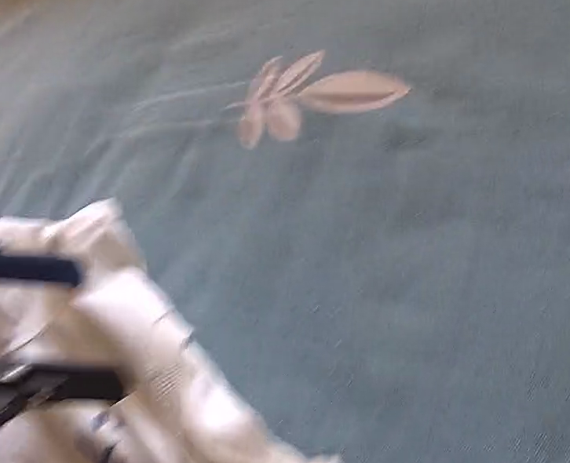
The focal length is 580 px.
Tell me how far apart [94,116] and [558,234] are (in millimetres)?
382

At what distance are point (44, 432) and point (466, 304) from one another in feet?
0.805

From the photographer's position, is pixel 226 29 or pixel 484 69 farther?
pixel 226 29

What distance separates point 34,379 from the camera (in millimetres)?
207

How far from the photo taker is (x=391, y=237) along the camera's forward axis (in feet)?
0.905

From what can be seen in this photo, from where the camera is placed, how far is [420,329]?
24.3cm

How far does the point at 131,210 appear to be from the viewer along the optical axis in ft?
1.265

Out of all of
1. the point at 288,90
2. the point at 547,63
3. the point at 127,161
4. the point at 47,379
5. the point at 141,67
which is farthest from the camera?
the point at 141,67

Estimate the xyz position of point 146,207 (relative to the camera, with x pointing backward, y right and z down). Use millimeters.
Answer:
(-378, -90, -17)

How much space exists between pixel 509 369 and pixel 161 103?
0.325 m

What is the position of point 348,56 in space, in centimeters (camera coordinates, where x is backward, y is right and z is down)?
(-36.0, 4.3, -11.2)

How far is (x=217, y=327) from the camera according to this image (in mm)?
295

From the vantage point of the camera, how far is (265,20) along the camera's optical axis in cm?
43.0

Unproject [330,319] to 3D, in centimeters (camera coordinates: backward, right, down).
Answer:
(-26.7, 2.1, 4.0)

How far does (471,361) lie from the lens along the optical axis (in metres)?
0.225

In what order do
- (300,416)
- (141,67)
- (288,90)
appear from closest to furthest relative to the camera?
(300,416) → (288,90) → (141,67)

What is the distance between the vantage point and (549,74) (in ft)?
0.922

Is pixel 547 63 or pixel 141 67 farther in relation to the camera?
pixel 141 67

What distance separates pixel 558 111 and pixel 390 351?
14.9cm

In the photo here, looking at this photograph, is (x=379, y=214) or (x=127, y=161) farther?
(x=127, y=161)

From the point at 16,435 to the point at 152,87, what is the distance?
28.7cm

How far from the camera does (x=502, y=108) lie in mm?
284

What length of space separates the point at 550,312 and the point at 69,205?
34.6 centimetres
